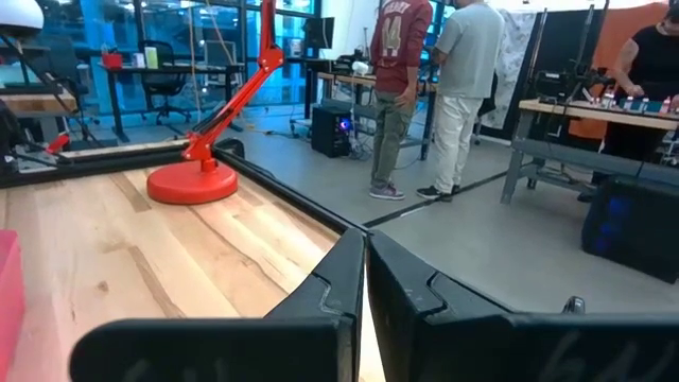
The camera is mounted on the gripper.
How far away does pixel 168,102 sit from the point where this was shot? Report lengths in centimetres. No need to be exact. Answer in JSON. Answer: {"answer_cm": 369}
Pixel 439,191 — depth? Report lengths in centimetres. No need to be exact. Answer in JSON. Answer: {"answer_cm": 251}
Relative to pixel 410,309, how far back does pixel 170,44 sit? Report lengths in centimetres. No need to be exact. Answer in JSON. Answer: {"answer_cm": 343}
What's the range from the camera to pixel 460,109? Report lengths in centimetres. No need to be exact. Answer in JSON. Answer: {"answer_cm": 216}
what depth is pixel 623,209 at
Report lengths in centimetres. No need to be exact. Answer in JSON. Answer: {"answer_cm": 184}
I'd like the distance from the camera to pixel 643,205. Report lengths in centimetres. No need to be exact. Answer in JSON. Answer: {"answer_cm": 177}
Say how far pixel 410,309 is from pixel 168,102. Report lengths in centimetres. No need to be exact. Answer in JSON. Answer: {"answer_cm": 418}
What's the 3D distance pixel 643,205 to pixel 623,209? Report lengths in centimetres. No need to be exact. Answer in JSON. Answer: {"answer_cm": 9}
